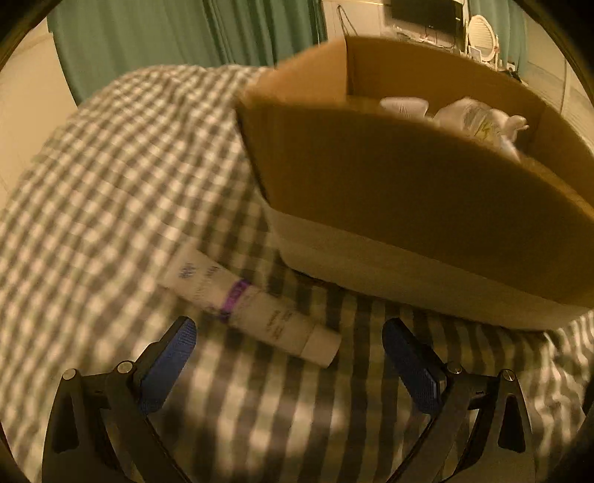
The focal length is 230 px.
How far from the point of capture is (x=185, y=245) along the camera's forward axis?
146 millimetres

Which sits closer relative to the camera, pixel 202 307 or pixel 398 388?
pixel 398 388

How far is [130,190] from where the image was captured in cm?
14.2

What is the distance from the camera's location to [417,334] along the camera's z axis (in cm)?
11.2

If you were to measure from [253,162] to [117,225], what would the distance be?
0.422 ft

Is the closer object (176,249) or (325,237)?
(325,237)

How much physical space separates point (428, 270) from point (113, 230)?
186 millimetres

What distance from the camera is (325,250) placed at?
9.0 centimetres

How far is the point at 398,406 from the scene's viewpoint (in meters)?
0.092

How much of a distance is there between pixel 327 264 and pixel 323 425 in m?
0.083

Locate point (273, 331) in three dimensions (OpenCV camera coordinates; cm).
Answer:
(-0.8, 3.9, 11.3)

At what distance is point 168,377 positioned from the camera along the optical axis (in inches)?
2.90

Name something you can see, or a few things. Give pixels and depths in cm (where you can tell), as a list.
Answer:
- purple band [234,299]
- box [408,193]: 5.0 cm

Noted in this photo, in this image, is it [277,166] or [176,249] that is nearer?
[277,166]

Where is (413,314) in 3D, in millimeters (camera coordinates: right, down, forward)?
(75, 36, 120)

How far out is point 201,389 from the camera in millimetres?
97

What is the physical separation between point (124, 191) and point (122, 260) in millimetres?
56

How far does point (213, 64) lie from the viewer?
51.92 inches
